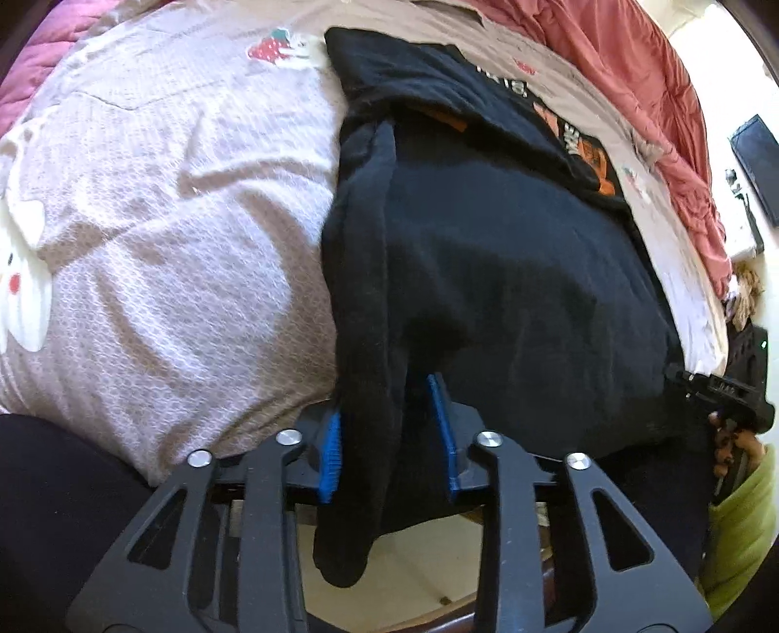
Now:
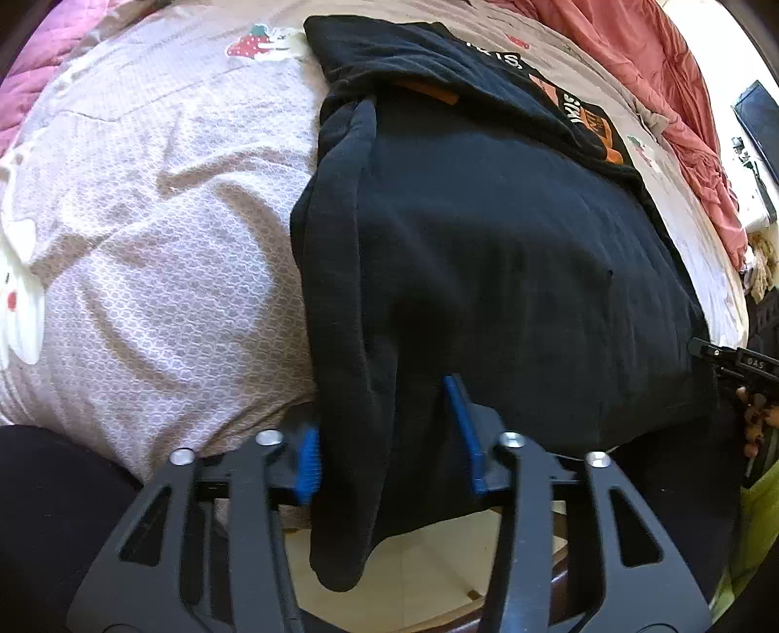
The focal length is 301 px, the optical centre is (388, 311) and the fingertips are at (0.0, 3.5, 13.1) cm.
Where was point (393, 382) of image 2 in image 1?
[402, 390]
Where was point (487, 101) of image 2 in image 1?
[494, 131]
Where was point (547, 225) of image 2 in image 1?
[543, 255]
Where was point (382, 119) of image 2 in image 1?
[399, 142]
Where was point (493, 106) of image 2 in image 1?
[499, 136]
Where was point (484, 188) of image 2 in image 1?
[488, 217]
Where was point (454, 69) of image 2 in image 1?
[466, 97]
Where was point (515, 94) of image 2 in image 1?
[520, 125]
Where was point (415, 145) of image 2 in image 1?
[428, 172]
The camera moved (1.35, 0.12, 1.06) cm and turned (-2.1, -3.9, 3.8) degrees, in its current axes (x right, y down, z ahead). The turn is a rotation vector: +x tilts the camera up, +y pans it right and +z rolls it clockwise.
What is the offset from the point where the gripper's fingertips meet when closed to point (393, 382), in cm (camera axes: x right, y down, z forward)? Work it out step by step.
In image 1: (402, 390)
Lens distortion: small
Corrected for the turn = (402, 390) rotated by (2.1, 3.9, -3.8) degrees = (427, 377)
Parallax in x = 427 - 393 = 34 px
Pixels from centre = 427 - 388 = 39 px
Depth = (focal length × move right - pixels from centre × move ahead) / parallax = (301 × 1.35 - 39 × 1.06) / 34 = (406.35 - 41.34) / 34 = 365.01 / 34 = 10.7 cm
Right of the camera = (x - centre x) × depth / focal length = (393 - 388) × 10.7 / 301 = 0.2 cm
Down from the camera = (y - centre y) × depth / focal length = (382 - 311) × 10.7 / 301 = 2.5 cm
Offset = (right, down, depth) - fingertips = (0.2, 2.5, 10.7) - (0.0, 3.5, 13.1) = (0.2, -1.0, -2.4) cm
Between the fingers? maybe
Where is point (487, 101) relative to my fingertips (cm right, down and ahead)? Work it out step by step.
In image 1: (494, 131)
Lens distortion: too large to triangulate
Depth by eye ≈ 16.3 cm
Right of the camera ≈ 6.8 cm
Down from the camera ≈ -14.6 cm
Offset = (right, down, depth) - fingertips = (6.8, -14.6, 16.3) - (0.0, 3.5, 13.1) = (6.8, -18.1, 3.2) cm
Between the fingers? no
